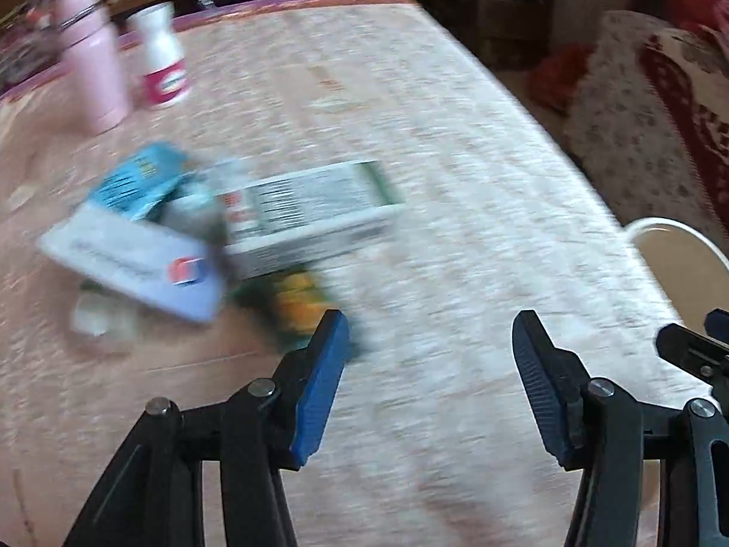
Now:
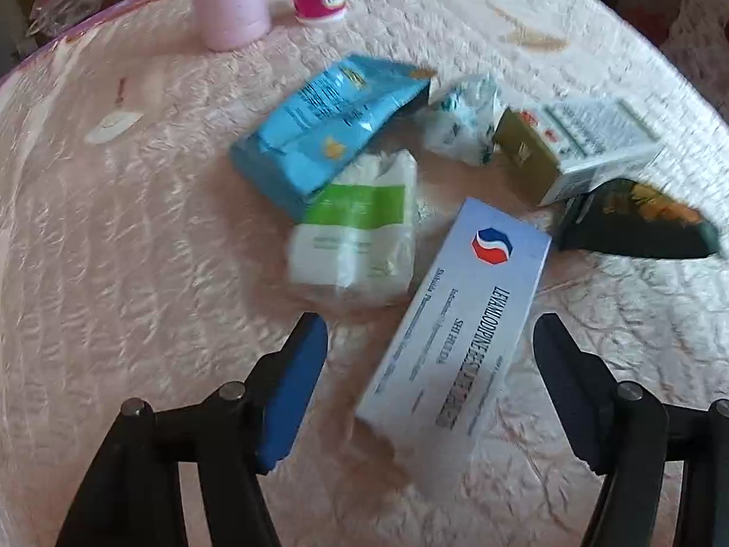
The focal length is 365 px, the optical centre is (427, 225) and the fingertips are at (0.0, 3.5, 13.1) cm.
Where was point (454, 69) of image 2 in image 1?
[239, 145]
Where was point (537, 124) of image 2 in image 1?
[237, 204]
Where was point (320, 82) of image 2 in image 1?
[116, 176]
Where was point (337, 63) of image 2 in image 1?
[137, 154]
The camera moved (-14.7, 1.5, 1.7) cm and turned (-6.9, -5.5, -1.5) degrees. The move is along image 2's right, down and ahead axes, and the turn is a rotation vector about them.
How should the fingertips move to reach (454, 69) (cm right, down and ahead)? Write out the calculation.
In image 1: (239, 145)
Lens distortion: too large to triangulate
Depth ≈ 25.9 cm
Right of the camera ≈ 2.0 cm
Down from the camera ≈ -11.9 cm
Offset = (right, down, depth) - fingertips = (2.0, -11.9, 25.9) - (0.0, 3.5, 13.1) = (2.0, -15.4, 12.8) cm
Between the fingers? no
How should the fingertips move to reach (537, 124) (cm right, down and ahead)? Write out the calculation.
In image 1: (237, 204)
Lens distortion: too large to triangulate
Depth ≈ 17.7 cm
Right of the camera ≈ 5.7 cm
Down from the camera ≈ -5.2 cm
Offset = (right, down, depth) - fingertips = (5.7, -5.2, 17.7) - (0.0, 3.5, 13.1) = (5.7, -8.7, 4.6) cm
Between the fingers? no
